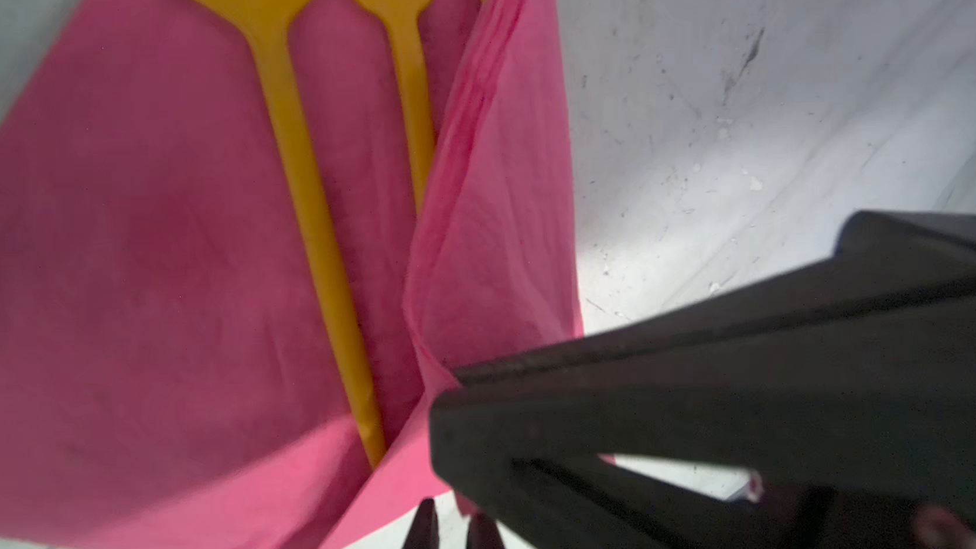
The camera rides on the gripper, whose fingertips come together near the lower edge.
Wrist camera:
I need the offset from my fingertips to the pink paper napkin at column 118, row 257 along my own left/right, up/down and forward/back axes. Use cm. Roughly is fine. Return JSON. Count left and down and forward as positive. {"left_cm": 7, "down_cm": -6, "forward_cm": 2}
